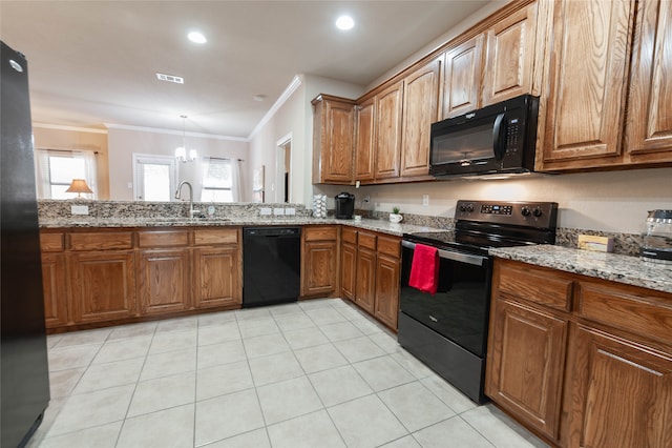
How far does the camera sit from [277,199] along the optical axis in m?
5.31

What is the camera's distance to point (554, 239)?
1.84 metres

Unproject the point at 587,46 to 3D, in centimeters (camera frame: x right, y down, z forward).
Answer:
(129, -91, 148)

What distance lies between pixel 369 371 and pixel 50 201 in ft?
10.4

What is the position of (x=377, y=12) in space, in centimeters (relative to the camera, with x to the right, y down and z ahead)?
(35, -178, 244)

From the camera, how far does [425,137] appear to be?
2535mm

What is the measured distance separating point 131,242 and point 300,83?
269 cm

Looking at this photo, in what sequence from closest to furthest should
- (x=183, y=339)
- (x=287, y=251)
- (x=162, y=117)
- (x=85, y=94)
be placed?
(x=183, y=339) → (x=287, y=251) → (x=85, y=94) → (x=162, y=117)

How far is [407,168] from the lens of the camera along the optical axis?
9.05 feet

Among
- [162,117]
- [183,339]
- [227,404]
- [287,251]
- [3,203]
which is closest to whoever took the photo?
[3,203]

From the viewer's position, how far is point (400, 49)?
3047mm

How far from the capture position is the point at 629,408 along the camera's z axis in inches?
42.6

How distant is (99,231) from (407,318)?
104 inches

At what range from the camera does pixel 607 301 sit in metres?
1.15

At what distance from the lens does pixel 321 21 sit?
8.48 ft

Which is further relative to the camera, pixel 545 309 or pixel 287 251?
pixel 287 251

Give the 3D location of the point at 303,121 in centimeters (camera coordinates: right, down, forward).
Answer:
(-41, -130, 366)

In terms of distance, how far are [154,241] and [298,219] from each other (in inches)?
57.4

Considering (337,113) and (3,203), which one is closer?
(3,203)

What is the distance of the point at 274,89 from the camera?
4305mm

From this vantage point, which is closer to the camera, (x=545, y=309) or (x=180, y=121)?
(x=545, y=309)

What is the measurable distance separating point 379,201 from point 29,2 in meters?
3.71

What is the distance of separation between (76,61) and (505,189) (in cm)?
490
